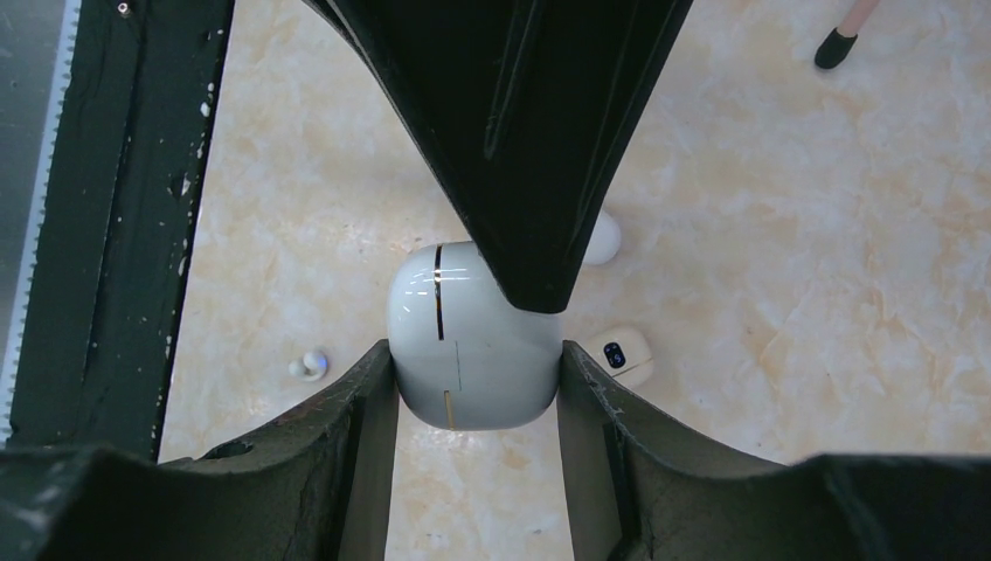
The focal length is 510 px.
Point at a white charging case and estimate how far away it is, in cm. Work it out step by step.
Position in the image: (476, 347)
Endpoints: (388, 336), (562, 336)
Span in pixels = 562 - 388 = 174 px
Physical span ≈ 4.4 cm
Distance = focal length · physical span / span in pixels = 510 · 4.4 / 174 = 12.9 cm
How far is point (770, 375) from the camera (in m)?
0.381
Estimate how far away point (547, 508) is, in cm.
38.5
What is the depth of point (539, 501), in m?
0.385
